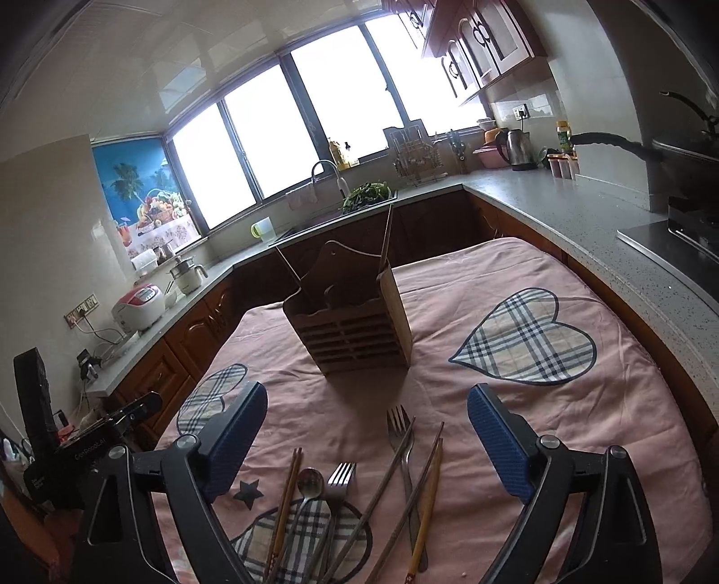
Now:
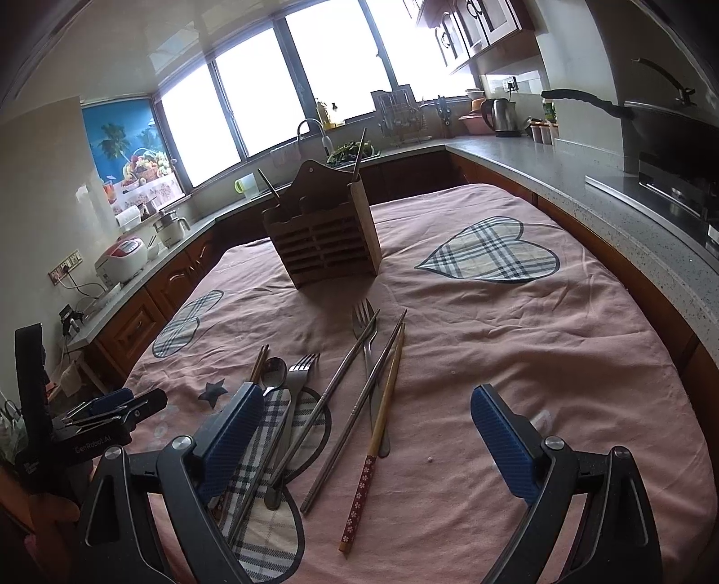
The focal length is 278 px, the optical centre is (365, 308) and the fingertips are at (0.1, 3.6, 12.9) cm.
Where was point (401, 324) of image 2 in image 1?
[439, 439]
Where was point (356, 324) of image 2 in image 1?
[392, 433]
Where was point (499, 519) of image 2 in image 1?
out of view
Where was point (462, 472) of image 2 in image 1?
out of view
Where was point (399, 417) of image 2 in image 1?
[437, 536]
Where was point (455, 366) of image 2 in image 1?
[492, 491]
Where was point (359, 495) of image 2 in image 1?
out of view
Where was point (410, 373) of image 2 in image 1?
[448, 495]
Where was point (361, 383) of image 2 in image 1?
[401, 504]
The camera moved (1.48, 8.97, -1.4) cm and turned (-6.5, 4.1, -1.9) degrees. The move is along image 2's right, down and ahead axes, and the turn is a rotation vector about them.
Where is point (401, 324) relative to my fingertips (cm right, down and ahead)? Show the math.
Match in image 1: (439, 439)
Lens distortion: too large to triangulate
Estimated depth ≈ 29.3 cm
Right of the camera = (x - centre x) × depth / focal length = (401 - 365) × 29.3 / 278 = 3.8 cm
Down from the camera = (y - centre y) × depth / focal length = (324 - 308) × 29.3 / 278 = 1.7 cm
From the fingertips = (right, down, depth) - fingertips = (3.8, 1.7, 29.3) - (0.1, 3.6, 12.9) = (3.7, -1.9, 16.4) cm
If I closed now, would that point be between the fingertips? no
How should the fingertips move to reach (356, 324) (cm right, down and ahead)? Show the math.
Match in image 1: (392, 433)
Lens distortion: too large to triangulate
Estimated depth ≈ 32.1 cm
Right of the camera = (x - centre x) × depth / focal length = (356 - 365) × 32.1 / 278 = -1.0 cm
Down from the camera = (y - centre y) × depth / focal length = (324 - 308) × 32.1 / 278 = 1.8 cm
From the fingertips = (right, down, depth) - fingertips = (-1.0, 1.8, 32.1) - (0.1, 3.6, 12.9) = (-1.1, -1.8, 19.2) cm
If I closed now, would that point be between the fingertips? no
